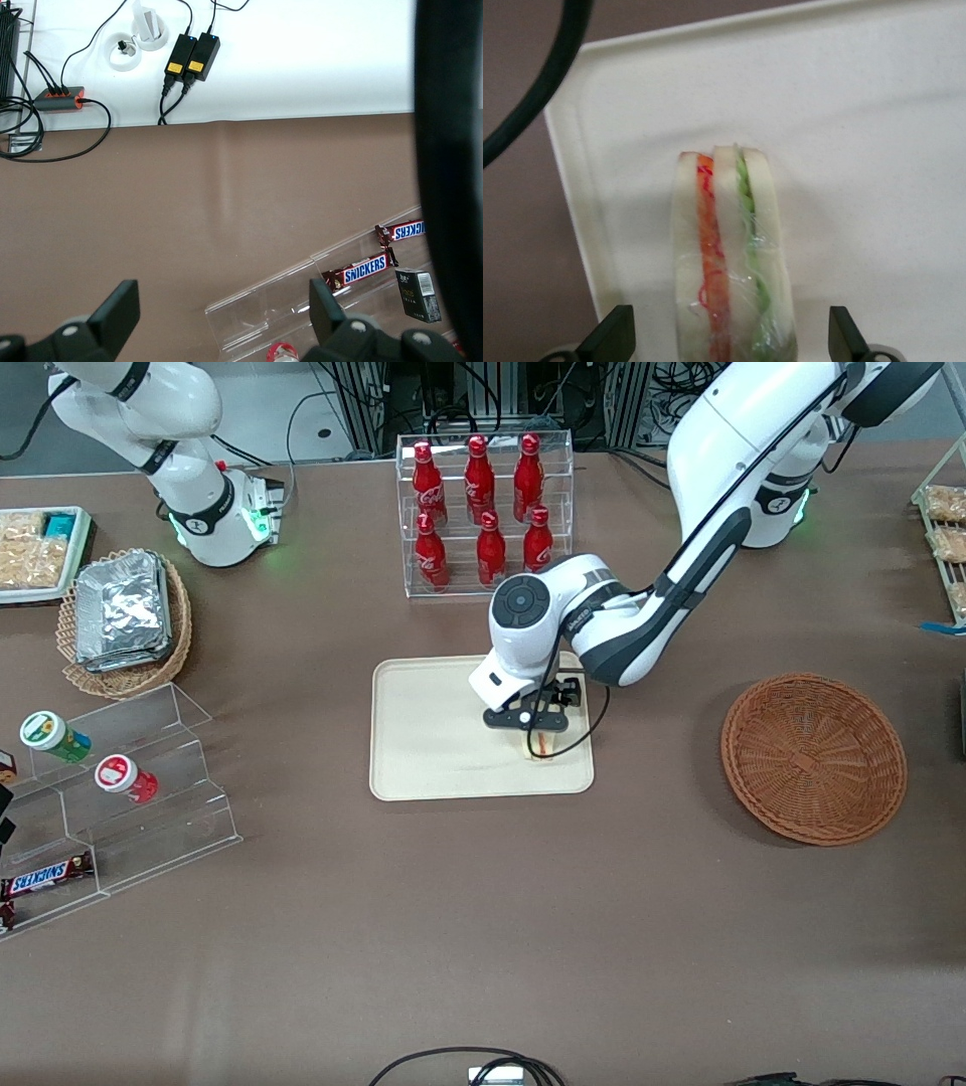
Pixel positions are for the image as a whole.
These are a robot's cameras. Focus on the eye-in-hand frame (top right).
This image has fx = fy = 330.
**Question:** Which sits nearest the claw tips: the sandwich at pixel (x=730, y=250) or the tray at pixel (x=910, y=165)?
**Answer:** sandwich

